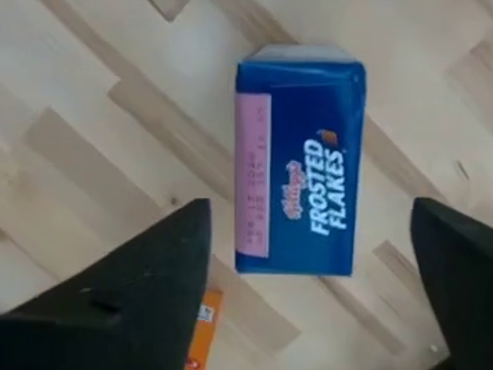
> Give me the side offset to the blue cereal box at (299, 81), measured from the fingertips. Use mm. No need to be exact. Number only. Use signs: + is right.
-6
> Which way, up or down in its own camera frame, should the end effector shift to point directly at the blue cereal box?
up
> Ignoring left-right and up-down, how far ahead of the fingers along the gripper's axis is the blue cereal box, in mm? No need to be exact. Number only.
34
